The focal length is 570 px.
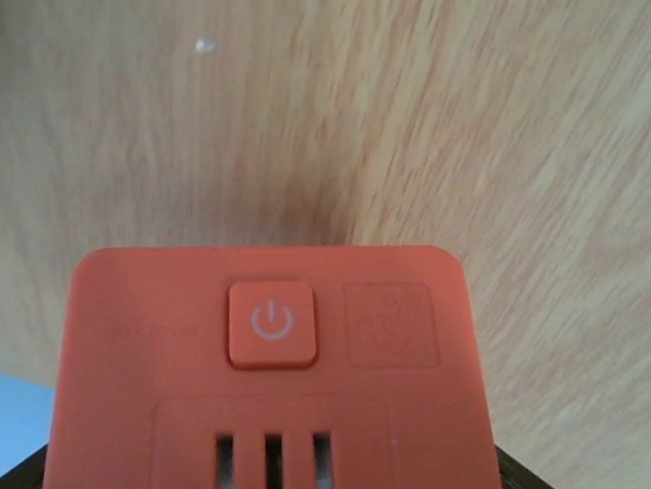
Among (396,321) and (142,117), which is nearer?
(396,321)

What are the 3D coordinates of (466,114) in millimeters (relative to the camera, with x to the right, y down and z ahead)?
(24, -23, 103)

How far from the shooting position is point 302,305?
78mm

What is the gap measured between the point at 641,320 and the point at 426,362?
0.253 ft

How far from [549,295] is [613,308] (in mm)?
14

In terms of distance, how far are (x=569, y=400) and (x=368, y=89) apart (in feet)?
0.350

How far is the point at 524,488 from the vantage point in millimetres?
75

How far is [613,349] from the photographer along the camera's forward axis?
141 millimetres

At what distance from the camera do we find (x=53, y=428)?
70 mm

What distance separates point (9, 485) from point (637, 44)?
108 mm

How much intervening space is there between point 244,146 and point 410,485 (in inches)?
2.88

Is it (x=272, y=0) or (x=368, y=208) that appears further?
(x=368, y=208)

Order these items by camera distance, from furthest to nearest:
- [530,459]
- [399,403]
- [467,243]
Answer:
1. [530,459]
2. [467,243]
3. [399,403]

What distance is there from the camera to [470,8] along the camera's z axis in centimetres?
9.0

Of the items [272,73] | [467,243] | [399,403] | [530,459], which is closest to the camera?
[399,403]

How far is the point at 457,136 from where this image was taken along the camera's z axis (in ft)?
0.350

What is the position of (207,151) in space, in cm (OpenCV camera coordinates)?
(-2.5, -2.0, 12.0)

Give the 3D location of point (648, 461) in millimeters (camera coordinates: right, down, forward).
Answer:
(95, 64, 174)

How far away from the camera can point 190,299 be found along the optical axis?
7.9 cm

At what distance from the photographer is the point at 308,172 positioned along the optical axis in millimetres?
119

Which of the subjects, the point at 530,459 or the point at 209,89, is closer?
the point at 209,89

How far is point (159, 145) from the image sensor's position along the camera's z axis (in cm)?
12.1
